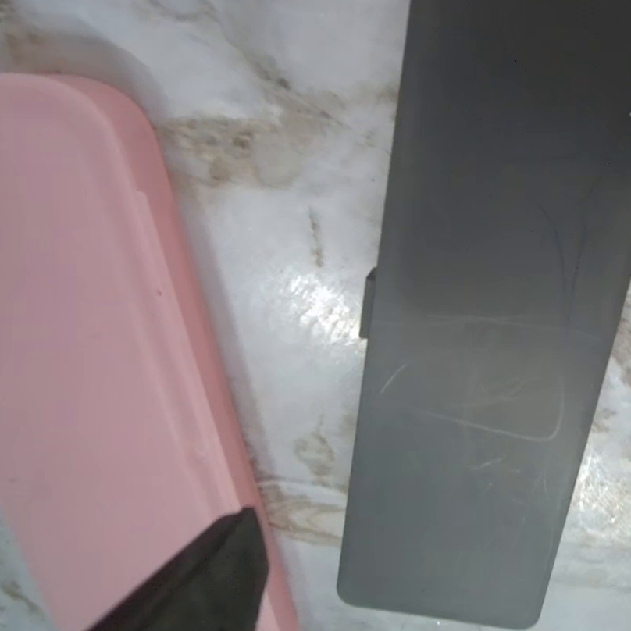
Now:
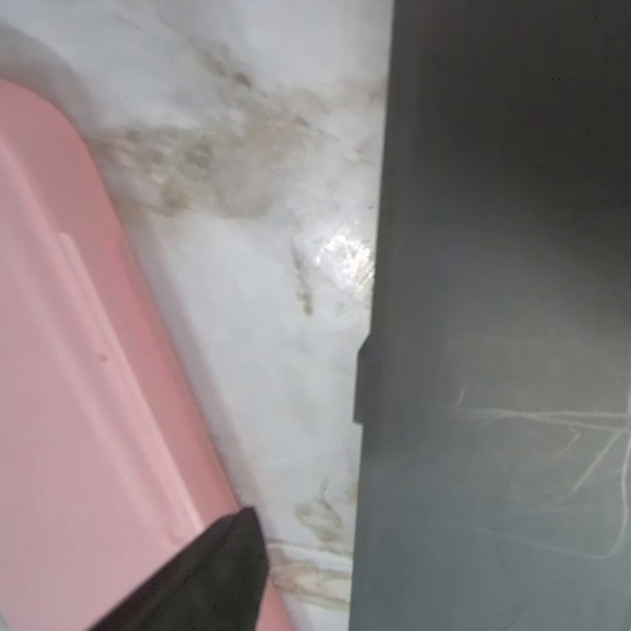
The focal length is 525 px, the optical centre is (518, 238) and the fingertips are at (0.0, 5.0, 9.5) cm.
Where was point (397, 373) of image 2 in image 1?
[395, 291]
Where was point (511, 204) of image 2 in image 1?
[480, 161]
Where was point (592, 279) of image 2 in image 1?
[534, 214]
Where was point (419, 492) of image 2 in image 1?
[409, 389]
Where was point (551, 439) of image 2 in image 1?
[508, 338]
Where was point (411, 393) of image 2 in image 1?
[406, 307]
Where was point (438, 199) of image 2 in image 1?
[431, 157]
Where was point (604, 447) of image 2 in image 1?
[545, 343]
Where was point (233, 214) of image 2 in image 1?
[266, 185]
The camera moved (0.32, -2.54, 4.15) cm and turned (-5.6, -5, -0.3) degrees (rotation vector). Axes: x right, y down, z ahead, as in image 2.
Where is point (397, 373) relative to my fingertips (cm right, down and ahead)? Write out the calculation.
Match in image 1: (395, 291)
Lens distortion: small
With the camera's turn undone = (395, 291) rotated by (5.6, 5, 0.3) degrees = (443, 239)
Parallax in y = 239 - 373 = -134 px
Pixels from centre = 239 - 238 = 1 px
Depth = (focal length * move down - pixels from centre * move ahead) / parallax = (525 * (-2.54) - 1 * 4.15) / (-134) = (-1333.5 - 4.15) / (-134) = -1337.65 / (-134) = 10.0 cm
Right of the camera ~ -2.3 cm
Down from the camera ~ 2.4 cm
Offset = (right, down, depth) - fingertips = (-2.3, 2.4, 10.0) - (0.0, 5.0, 9.5) = (-2.3, -2.6, 0.5) cm
Would closing now pinch that exact spot? no
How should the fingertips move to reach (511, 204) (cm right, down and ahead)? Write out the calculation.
Match in image 1: (480, 161)
Lens distortion: small
With the camera's turn undone = (480, 161) rotated by (5.6, 5, 0.3) degrees = (526, 108)
Parallax in y = 108 - 204 = -96 px
Pixels from centre = 108 - 238 = -130 px
Depth = (focal length * move down - pixels from centre * move ahead) / parallax = (525 * (-2.54) - (-130) * 4.15) / (-96) = (-1333.5 - (-539.5)) / (-96) = -794 / (-96) = 8.3 cm
Right of the camera = (x - centre x) * depth / focal length = (511 - 518) * 8.3 / 525 = -0.1 cm
Down from the camera = (y - centre y) * depth / focal length = (204 - 238) * 8.3 / 525 = -0.5 cm
Offset = (right, down, depth) - fingertips = (-0.1, -0.5, 8.3) - (0.0, 5.0, 9.5) = (-0.1, -5.5, -1.2) cm
Would closing now pinch that exact spot? no
